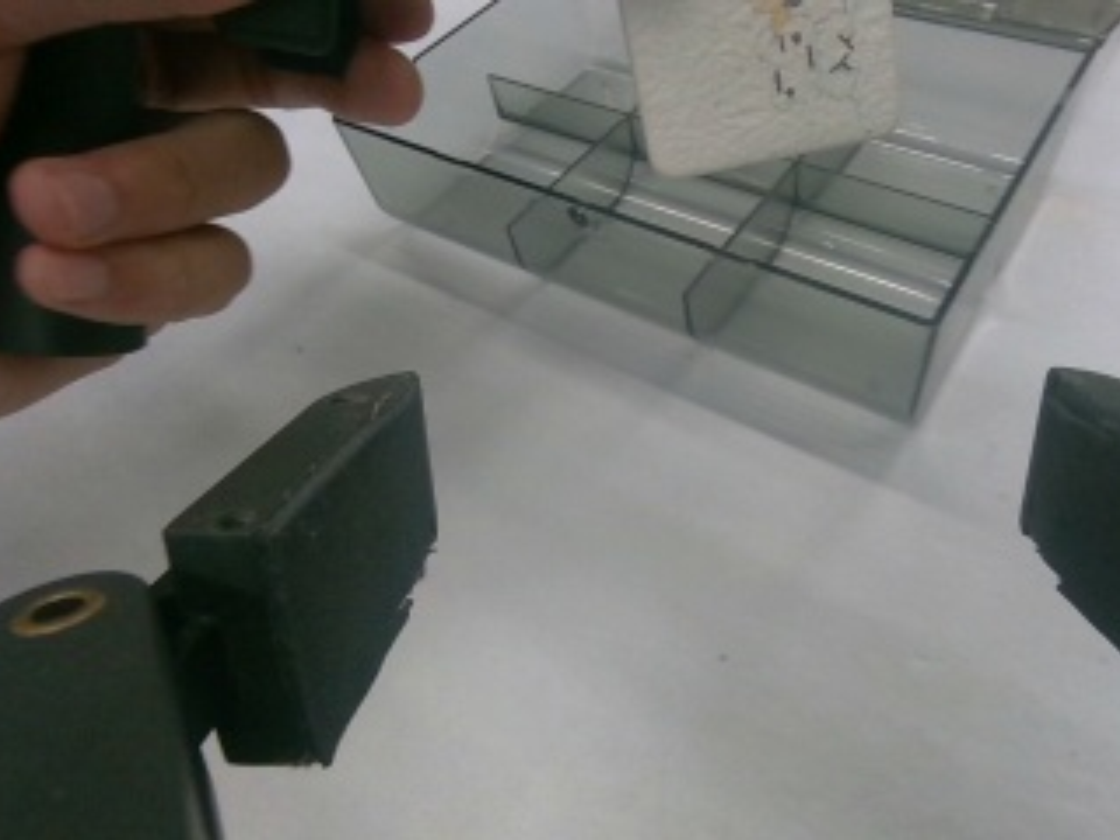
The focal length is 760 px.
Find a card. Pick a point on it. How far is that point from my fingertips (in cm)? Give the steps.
Where the fingertips would meet: at (733, 478), depth: about 11.2 cm
Card: at (764, 75), depth: about 15.0 cm
Forward = object depth - fingertip depth = 15.0 - 11.2 = 3.8 cm
Right of the fingertips: about 0.9 cm
Down from the fingertips: about -7.7 cm
Straight-line distance = sqrt(forward^2 + right^2 + down^2) = sqrt(3.8^2 + 0.9^2 + (-7.7)^2) = 8.6 cm
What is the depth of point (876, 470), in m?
0.185
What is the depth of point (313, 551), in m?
0.071
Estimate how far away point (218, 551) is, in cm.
6.5
